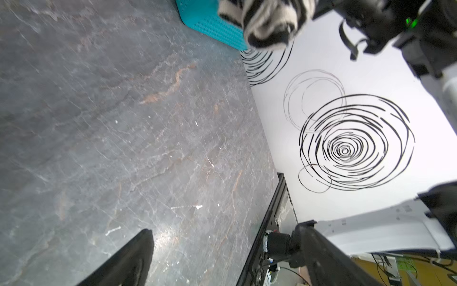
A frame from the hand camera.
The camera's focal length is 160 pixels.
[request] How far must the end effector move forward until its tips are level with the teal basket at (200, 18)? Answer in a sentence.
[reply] In the gripper's forward direction, the gap from the tips to the teal basket measures 32.5 cm.
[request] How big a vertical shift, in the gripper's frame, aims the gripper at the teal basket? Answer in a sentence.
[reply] For the arm to point straight at the teal basket, its up/down shift in the gripper's own frame is 15.3 cm up.
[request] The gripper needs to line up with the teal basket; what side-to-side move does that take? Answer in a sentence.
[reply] The lateral offset of the teal basket from the gripper fingertips is 5.2 cm left.
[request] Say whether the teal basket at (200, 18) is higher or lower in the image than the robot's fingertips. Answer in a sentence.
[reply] The teal basket at (200, 18) is higher in the image.
